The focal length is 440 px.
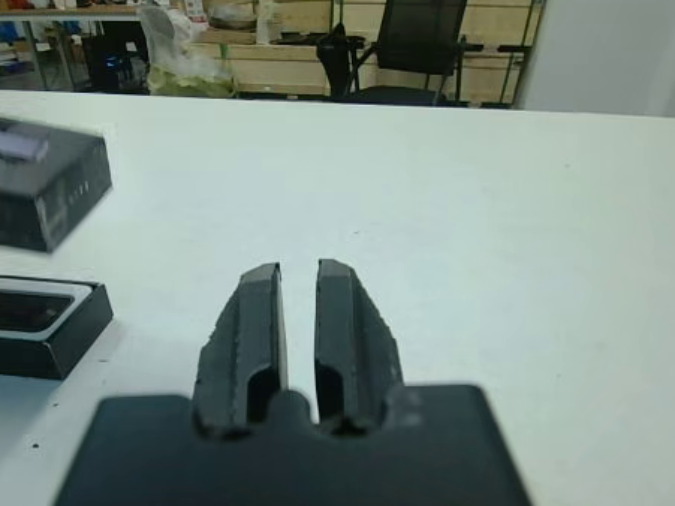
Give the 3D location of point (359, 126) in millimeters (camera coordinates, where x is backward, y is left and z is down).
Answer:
(-563, -26, -154)

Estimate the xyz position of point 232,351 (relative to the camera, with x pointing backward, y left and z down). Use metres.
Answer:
(-0.083, 0.020, 0.019)

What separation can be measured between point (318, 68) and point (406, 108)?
7.113 ft

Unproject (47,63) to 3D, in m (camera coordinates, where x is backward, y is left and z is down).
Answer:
(-3.634, 2.408, -1.573)

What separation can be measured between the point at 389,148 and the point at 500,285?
0.850 feet

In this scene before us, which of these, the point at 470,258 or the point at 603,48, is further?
the point at 603,48

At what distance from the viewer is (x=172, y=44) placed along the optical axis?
245.7cm

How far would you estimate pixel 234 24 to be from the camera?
2729mm

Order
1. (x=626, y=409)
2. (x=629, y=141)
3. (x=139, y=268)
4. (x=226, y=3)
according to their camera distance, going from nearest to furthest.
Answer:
(x=626, y=409), (x=139, y=268), (x=629, y=141), (x=226, y=3)

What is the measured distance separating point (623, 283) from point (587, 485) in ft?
0.518

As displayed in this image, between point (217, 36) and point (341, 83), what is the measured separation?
0.841m

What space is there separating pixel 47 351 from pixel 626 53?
8.694 ft

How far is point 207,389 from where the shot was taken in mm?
74

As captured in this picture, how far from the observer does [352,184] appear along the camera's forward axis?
0.402m

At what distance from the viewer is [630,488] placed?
159mm

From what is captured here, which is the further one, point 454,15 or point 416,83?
point 416,83

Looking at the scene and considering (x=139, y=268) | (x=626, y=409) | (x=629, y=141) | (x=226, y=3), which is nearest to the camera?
(x=626, y=409)

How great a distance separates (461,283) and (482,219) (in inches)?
3.81

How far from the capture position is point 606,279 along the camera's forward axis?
281mm

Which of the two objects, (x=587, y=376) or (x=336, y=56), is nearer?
(x=587, y=376)

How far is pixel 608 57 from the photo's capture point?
7.383 ft

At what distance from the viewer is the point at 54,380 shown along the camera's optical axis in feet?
0.605

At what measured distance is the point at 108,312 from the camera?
8.63 inches
